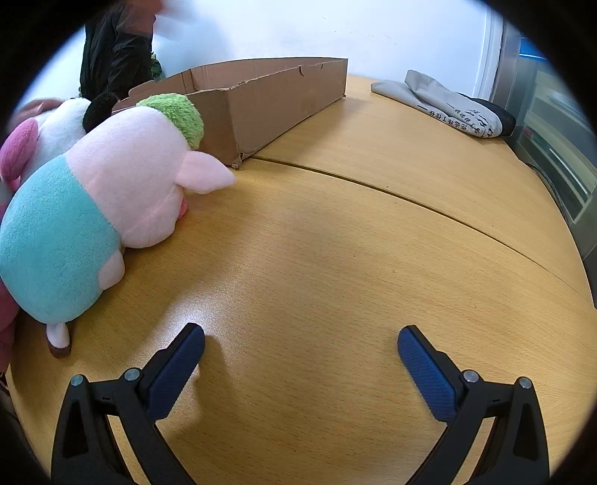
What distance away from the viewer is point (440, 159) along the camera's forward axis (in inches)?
9.05

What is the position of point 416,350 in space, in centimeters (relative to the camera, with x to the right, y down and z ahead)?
(5.0, 4.1, 8.4)

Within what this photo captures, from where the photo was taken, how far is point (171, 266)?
0.134 metres

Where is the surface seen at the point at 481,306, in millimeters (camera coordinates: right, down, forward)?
(121, 34, 115)

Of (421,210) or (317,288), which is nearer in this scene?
(317,288)

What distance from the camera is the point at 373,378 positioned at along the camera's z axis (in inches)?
3.76

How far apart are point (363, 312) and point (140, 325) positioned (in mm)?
130

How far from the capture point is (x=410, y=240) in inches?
5.83

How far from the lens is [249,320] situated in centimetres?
11.5

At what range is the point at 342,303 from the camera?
121 mm

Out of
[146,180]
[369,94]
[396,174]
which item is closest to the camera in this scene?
[146,180]

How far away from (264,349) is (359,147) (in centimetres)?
22.5

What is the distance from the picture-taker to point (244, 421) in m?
0.083

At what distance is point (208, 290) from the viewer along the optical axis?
0.125m

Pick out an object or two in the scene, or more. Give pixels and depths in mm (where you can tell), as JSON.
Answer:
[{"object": "teal shirt", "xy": [59, 239]}, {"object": "black ear", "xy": [99, 111]}, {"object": "folded grey cloth", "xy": [448, 105], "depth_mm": 332}]

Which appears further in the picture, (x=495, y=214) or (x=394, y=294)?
(x=495, y=214)

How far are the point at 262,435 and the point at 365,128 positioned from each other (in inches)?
13.16

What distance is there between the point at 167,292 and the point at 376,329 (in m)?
0.123
